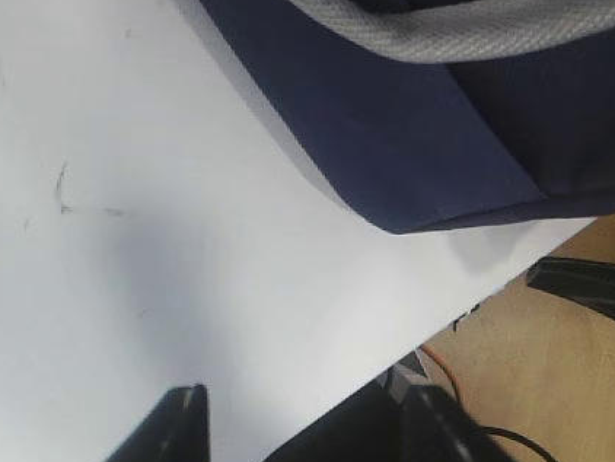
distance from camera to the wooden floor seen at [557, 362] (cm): 134
